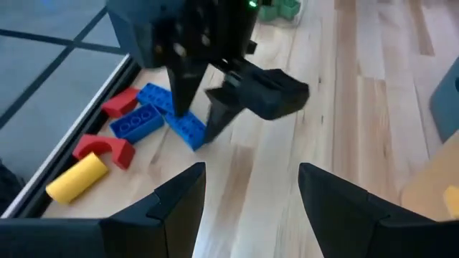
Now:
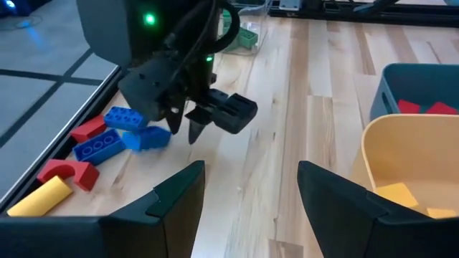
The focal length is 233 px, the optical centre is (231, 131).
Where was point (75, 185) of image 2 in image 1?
[112, 163]
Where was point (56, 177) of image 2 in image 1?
[92, 154]
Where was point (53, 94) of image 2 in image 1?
[64, 60]
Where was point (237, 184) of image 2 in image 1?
[285, 171]
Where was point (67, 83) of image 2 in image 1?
[78, 48]
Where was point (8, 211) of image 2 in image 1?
[46, 188]
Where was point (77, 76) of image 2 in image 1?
[89, 41]
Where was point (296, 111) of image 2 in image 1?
[345, 93]
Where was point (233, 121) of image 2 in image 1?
moved
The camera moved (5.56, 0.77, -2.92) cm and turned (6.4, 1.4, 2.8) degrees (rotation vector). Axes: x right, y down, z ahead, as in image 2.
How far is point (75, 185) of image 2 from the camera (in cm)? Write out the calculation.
Same point in image 1: (112, 163)
Lens distortion: small
Corrected for the turn = (112, 163) rotated by (-6.4, -1.4, -2.8) degrees = (104, 197)
Parallax in x = 104 - 75 = 29 px
Pixels from centre = 104 - 231 = -127 px
Depth = (focal length × move right - pixels from centre × move ahead) / parallax = (233 × 5.56 - (-127) × (-2.92)) / 29 = (1295.48 - 370.84) / 29 = 924.64 / 29 = 31.9 cm
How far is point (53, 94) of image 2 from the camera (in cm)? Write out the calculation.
Same point in image 1: (64, 60)
Lens distortion: small
Corrected for the turn = (64, 60) rotated by (-6.4, -1.4, -2.8) degrees = (57, 95)
Parallax in x = 57 - 53 = 4 px, too small to triangulate
Depth ≈ 172.1 cm
